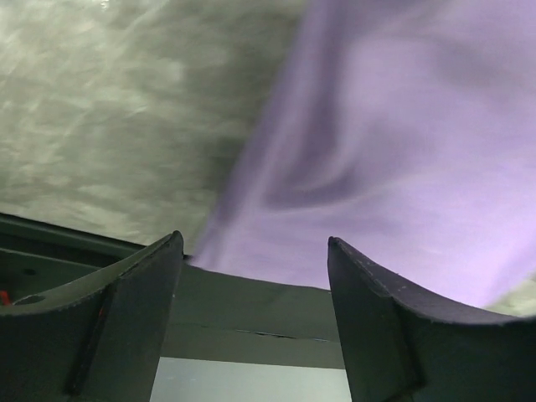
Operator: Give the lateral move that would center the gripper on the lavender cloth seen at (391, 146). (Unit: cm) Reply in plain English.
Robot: 7.0 centimeters right.
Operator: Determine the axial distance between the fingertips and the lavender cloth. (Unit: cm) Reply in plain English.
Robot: The lavender cloth: 5.1 centimeters.
